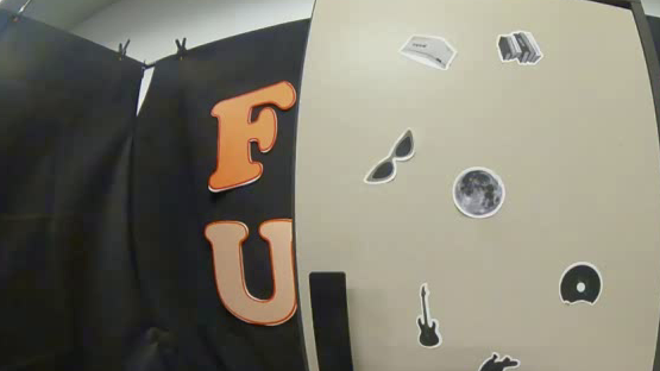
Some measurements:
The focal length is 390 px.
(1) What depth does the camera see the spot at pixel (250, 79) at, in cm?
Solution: The camera is separated from the spot at pixel (250, 79) by 116.7 centimeters.
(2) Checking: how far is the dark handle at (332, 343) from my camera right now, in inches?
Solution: Relative to the camera, the dark handle at (332, 343) sits at a depth of 13.5 inches.
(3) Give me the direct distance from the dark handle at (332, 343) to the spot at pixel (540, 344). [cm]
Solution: The real-world distance between the dark handle at (332, 343) and the spot at pixel (540, 344) is approximately 21.0 centimeters.
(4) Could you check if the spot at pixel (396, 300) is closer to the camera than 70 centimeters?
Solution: yes
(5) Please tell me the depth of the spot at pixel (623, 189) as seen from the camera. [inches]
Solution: Seen from the camera, the spot at pixel (623, 189) lies at a depth of 12.5 inches.
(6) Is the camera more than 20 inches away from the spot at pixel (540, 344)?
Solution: no
